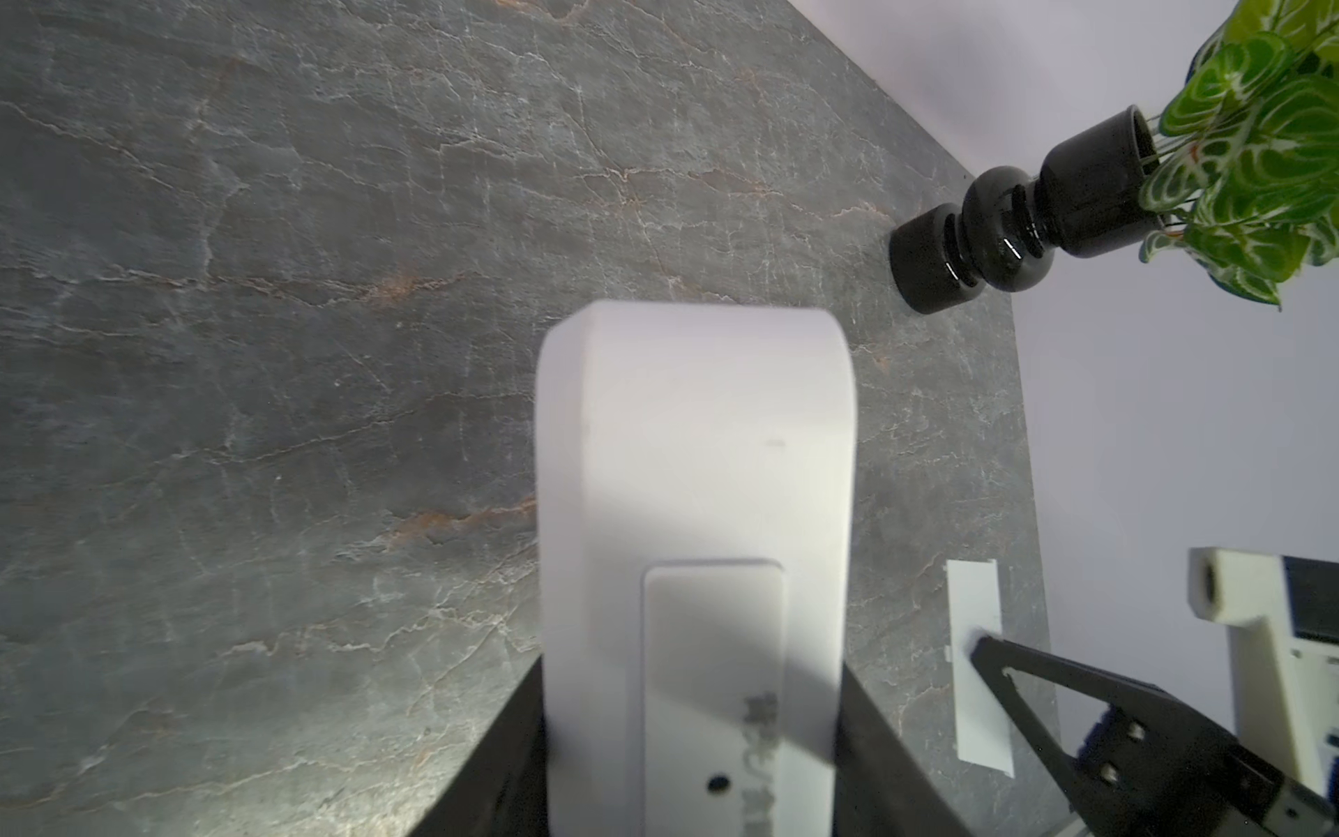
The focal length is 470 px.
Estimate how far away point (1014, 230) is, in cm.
38.7
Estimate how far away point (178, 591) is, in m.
0.162
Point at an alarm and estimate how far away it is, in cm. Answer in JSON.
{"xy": [696, 434], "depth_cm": 5.7}
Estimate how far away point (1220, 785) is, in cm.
17.3
